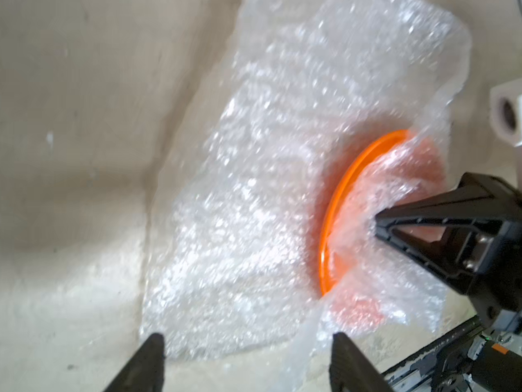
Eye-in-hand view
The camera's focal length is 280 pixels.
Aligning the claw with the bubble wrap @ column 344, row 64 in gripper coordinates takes 6.2 centimetres right and 7.7 centimetres up.
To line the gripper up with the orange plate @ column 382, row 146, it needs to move 10.0 centimetres right.
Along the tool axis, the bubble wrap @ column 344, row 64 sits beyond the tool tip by 13.1 centimetres.
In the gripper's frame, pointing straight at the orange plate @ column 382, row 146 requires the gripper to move up.
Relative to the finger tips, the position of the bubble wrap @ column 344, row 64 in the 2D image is higher.
